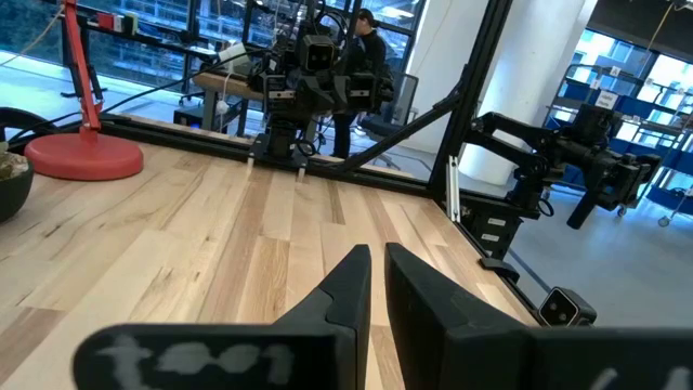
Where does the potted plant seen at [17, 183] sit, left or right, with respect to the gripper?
With the gripper as reference, the potted plant seen at [17, 183] sits to the left.
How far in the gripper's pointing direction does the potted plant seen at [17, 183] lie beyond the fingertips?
The along-axis distance from the fingertips to the potted plant seen at [17, 183] works out to 24.6 cm.
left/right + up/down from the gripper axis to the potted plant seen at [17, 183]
In the tool frame, pointing the fingers straight at the potted plant seen at [17, 183] calls for a shift of 35.4 cm left and 5.2 cm down.
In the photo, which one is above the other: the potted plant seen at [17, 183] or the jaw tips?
In the photo, the potted plant seen at [17, 183] is above the jaw tips.
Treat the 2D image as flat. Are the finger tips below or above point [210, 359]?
In the 2D image, the finger tips are above point [210, 359].
